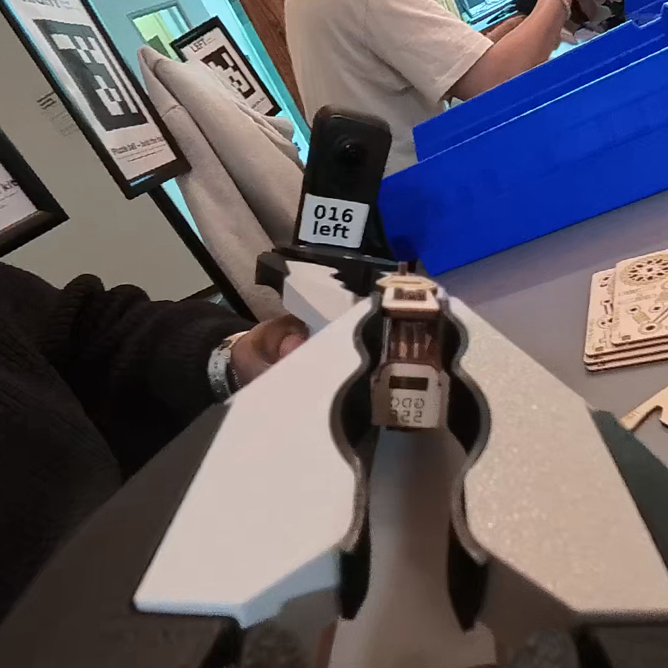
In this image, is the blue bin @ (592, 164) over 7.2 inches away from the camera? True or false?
True
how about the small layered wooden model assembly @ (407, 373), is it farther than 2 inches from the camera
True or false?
True
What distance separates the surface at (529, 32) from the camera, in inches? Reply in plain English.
It's about 33.8 inches away.
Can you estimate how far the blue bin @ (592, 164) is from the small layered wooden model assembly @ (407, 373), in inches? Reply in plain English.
I'd say 13.8 inches.
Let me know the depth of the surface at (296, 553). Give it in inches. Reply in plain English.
I'd say 2.8 inches.
